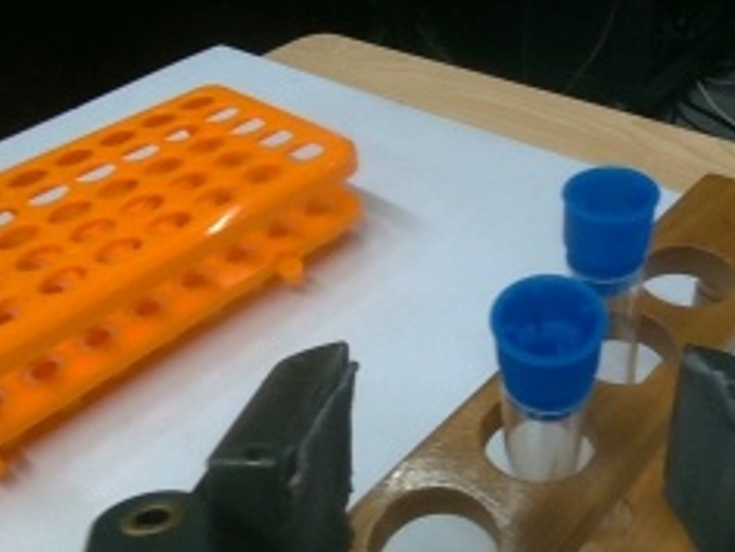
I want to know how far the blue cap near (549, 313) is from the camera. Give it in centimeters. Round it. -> 10 centimeters.
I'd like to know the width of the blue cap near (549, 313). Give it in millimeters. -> 15 millimeters.
